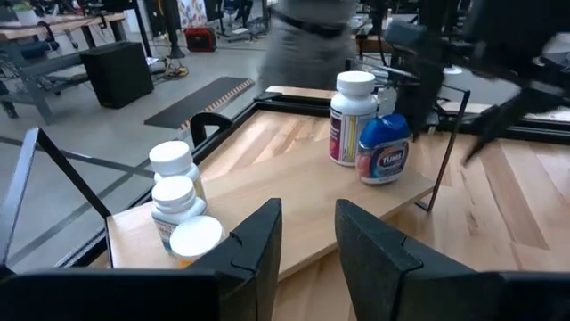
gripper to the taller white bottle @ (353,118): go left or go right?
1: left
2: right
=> 2: right
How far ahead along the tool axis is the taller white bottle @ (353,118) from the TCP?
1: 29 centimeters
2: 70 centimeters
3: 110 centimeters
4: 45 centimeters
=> 1: 29 centimeters
